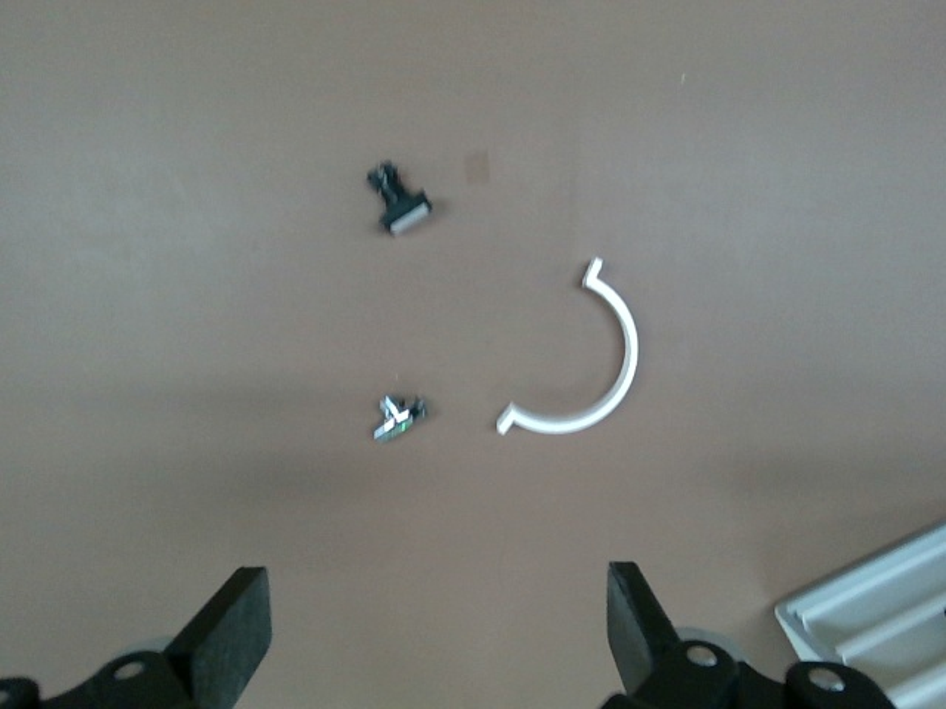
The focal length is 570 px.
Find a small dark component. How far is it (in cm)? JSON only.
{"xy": [408, 207], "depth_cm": 54.4}
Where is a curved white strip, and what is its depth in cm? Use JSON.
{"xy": [521, 417], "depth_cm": 57.6}
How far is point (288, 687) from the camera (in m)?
0.637
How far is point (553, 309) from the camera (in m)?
0.578
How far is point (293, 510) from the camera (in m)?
0.609
